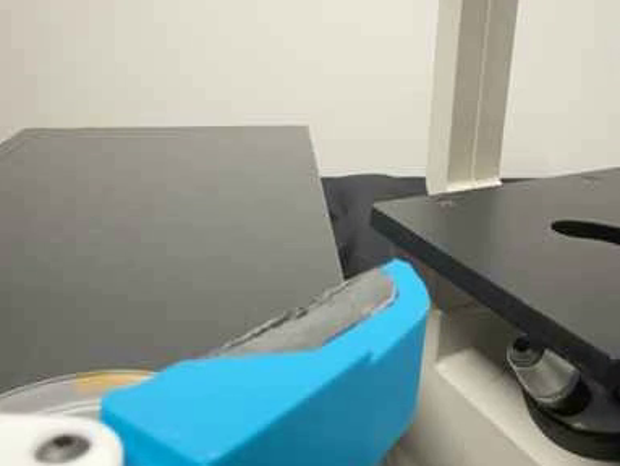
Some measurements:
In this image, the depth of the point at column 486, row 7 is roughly 0.381 m.
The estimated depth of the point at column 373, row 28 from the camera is 1.021 m.
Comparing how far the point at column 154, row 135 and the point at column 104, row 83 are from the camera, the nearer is the point at column 154, row 135.
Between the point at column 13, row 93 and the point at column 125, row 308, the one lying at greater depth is the point at column 13, row 93.
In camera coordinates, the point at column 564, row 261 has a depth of 0.295 m.
